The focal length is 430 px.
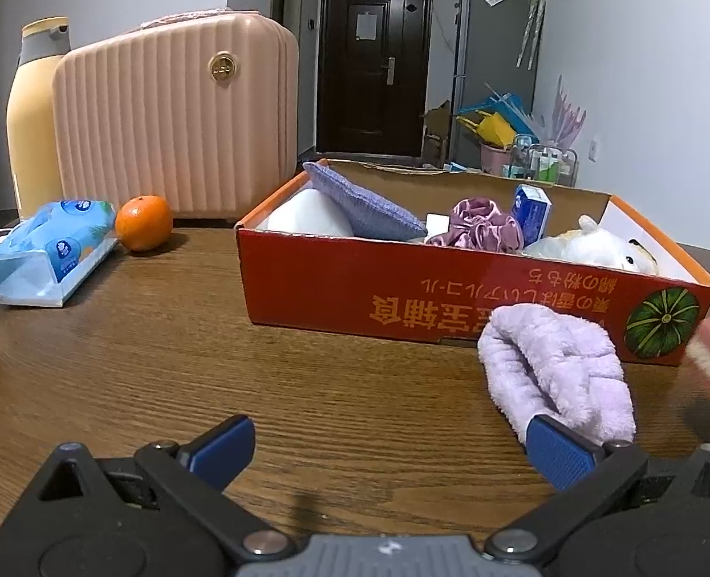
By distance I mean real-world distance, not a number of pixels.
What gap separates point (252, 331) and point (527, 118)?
87.58 inches

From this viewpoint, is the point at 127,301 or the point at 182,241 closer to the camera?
the point at 127,301

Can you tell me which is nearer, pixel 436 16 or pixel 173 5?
pixel 173 5

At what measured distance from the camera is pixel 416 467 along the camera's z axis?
0.188m

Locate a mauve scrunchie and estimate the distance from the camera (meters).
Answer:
(480, 224), 0.301 meters

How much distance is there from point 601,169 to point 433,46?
327.1 centimetres

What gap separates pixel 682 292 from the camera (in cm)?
21.9

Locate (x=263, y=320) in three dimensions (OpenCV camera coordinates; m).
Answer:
(-0.063, 0.021, 0.291)

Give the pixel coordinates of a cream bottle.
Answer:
(32, 116)

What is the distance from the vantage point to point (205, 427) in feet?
0.680

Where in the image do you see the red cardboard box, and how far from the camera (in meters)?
[451, 304], 0.256 meters

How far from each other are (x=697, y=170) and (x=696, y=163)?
21 millimetres

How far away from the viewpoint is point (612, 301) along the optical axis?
234 mm

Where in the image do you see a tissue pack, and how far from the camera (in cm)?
(47, 252), 28.8 cm

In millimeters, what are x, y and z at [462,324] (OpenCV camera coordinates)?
(68, 22, 263)

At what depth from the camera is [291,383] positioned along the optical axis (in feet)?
0.792

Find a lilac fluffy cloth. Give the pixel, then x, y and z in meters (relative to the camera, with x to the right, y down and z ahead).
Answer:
(554,372), at (0.090, 0.038, 0.176)

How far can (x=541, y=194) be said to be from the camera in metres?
0.347

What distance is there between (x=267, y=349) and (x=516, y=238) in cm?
19.0

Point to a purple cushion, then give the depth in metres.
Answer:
(360,207), 0.292 metres

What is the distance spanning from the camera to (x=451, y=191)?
1.461ft

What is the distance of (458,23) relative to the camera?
8.141ft

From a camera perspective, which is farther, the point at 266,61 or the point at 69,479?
the point at 266,61
